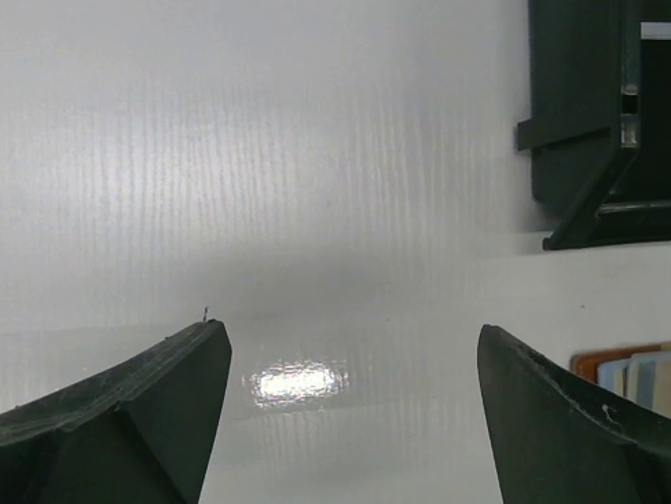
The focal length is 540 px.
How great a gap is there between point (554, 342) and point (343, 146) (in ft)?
0.50

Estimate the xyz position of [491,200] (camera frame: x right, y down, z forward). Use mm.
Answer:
(79, -26, 270)

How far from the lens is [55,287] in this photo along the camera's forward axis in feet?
0.78

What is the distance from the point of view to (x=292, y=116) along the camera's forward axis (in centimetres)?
25.1

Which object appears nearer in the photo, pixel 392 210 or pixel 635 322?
pixel 392 210

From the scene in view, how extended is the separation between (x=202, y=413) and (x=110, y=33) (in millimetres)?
182

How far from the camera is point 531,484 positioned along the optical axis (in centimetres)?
9.4

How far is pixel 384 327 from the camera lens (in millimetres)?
263

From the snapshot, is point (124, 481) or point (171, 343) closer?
point (124, 481)

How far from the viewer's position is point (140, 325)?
0.797ft

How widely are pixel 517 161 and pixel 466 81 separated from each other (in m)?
0.05

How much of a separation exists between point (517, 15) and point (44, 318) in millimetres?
264

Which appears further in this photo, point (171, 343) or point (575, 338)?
point (575, 338)

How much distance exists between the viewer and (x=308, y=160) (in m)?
0.25

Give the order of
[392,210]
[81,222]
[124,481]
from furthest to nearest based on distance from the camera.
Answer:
[392,210]
[81,222]
[124,481]

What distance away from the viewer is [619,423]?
0.07 metres

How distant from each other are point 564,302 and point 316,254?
0.14m

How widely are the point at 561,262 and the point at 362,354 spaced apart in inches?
4.61

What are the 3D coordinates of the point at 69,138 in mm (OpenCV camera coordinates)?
(-112, -48, 235)

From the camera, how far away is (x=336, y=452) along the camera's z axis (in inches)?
10.27

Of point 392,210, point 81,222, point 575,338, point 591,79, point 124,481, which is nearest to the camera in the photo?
point 124,481

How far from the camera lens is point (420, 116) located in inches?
10.31

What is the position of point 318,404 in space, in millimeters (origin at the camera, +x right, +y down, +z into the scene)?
(-8, 73, 258)
